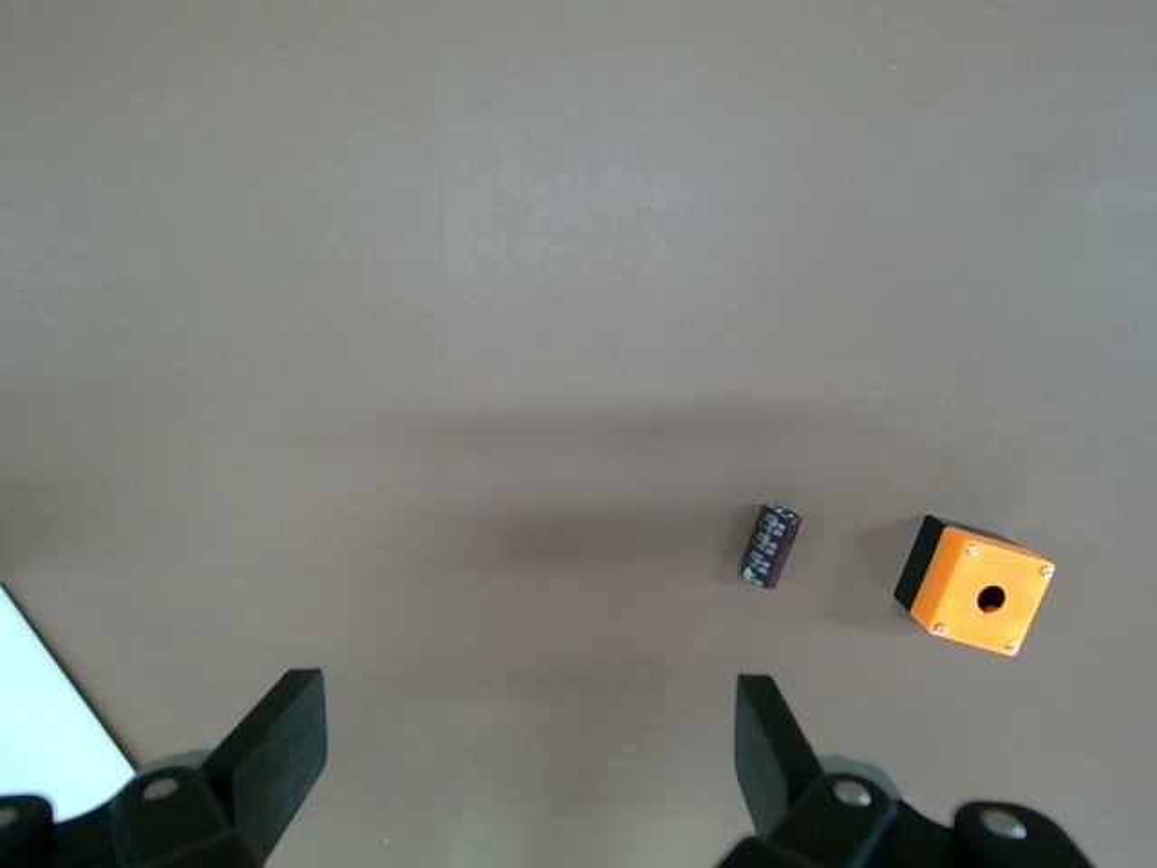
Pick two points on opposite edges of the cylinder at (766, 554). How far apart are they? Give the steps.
Physical size ≈ 6.5 cm
Opposite edges: (755, 584), (783, 508)
Size in the image = √((783 − 755)² + (584 − 508)²) = 81 px
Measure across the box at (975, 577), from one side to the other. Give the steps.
Physical size ≈ 8.3 cm
Opposite edges: (951, 640), (992, 536)
Size in the image = √((992 − 951)² + (640 − 536)²) = 112 px
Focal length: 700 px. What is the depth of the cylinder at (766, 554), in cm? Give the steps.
Distance = focal length × physical size ÷ size in the image = 700 × 6.5 ÷ 81 = 56.2 cm
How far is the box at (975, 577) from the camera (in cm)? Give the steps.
Distance = focal length × physical size ÷ size in the image = 700 × 8.3 ÷ 112 = 51.9 cm
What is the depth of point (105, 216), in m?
0.524
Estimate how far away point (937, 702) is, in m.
0.598
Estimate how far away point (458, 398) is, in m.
0.549
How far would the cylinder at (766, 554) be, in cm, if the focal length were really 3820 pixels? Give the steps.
Distance = focal length × physical size ÷ size in the image = 3820 × 6.5 ÷ 81 = 306.5 cm
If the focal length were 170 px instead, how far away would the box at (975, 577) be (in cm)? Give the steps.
Distance = focal length × physical size ÷ size in the image = 170 × 8.3 ÷ 112 = 12.6 cm
